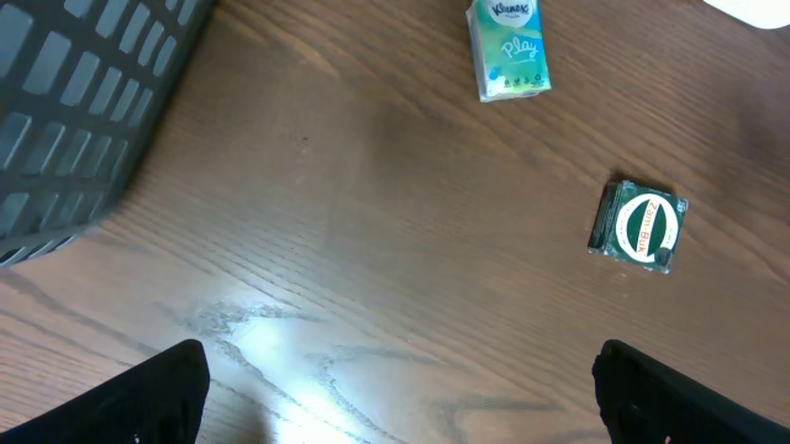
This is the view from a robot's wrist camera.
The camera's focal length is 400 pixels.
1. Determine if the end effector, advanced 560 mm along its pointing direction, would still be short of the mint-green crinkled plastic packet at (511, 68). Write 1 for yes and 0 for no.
0
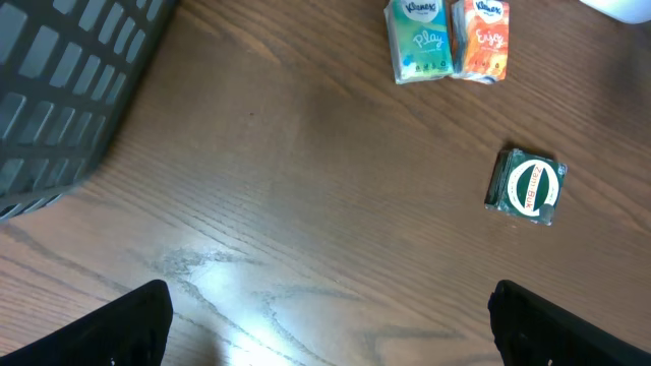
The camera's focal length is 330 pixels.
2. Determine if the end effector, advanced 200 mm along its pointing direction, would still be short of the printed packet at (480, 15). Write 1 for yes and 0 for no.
1
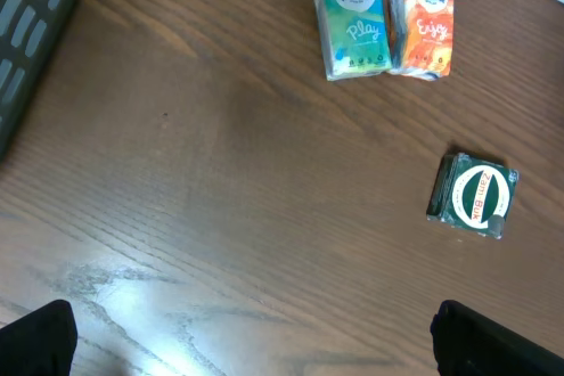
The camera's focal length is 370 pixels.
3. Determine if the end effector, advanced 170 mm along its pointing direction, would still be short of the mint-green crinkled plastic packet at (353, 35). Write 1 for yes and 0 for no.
1
